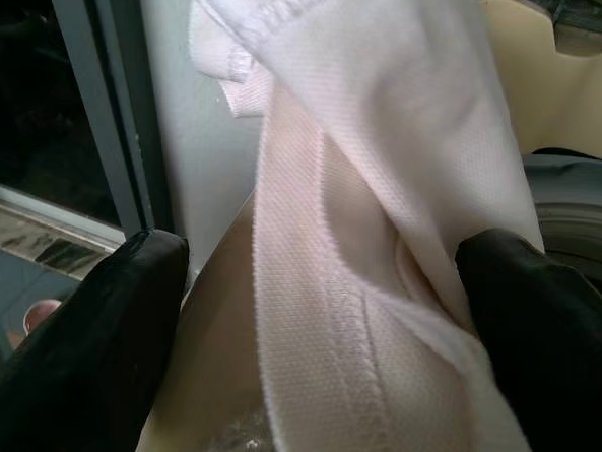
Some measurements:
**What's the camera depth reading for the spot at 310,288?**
Roughly 7.0cm.

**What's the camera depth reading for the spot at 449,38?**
Roughly 8.1cm.

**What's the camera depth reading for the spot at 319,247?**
Roughly 7.1cm.

